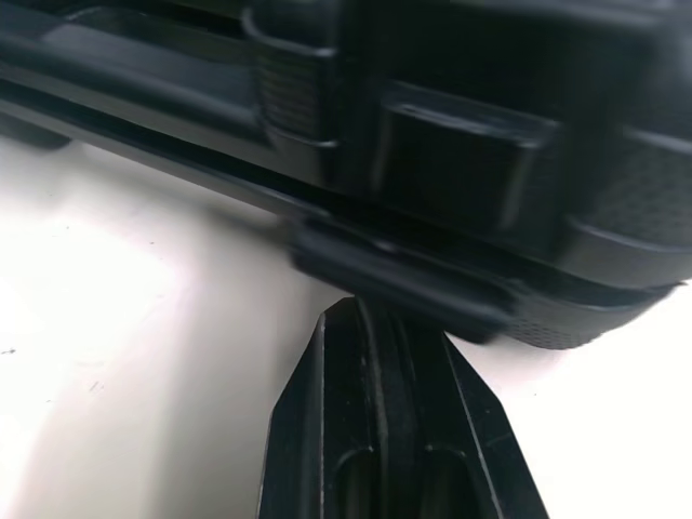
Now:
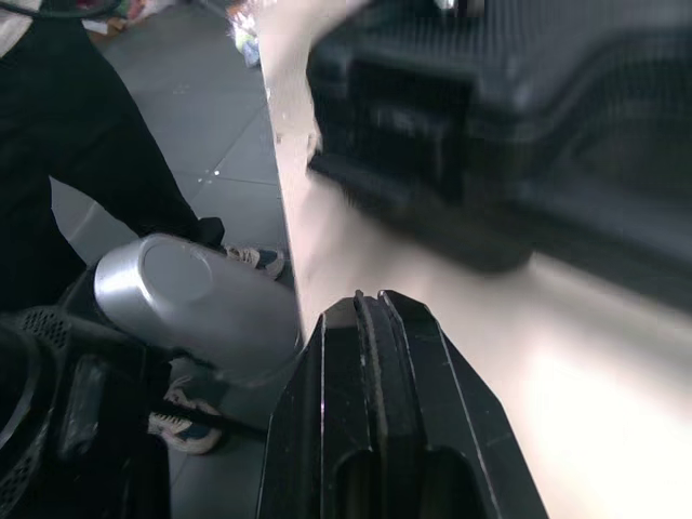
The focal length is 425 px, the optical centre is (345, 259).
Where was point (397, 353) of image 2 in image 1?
on the gripper
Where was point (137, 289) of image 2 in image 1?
out of view
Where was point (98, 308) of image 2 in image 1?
out of view
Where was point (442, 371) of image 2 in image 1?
on the gripper
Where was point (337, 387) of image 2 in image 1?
on the gripper
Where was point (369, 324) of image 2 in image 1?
on the gripper
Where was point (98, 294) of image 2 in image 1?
out of view
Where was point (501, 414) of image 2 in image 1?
on the gripper
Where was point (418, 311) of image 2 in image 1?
on the gripper
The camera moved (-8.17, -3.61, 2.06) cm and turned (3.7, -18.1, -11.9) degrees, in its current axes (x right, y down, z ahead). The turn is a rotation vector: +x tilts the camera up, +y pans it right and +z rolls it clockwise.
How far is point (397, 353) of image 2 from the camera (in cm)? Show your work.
In image 1: it moves with the camera, so can't triangulate
Estimated depth ≈ 6.8 cm
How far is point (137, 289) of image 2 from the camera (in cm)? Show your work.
In image 1: out of view, so can't triangulate
Estimated depth ≈ 28.4 cm
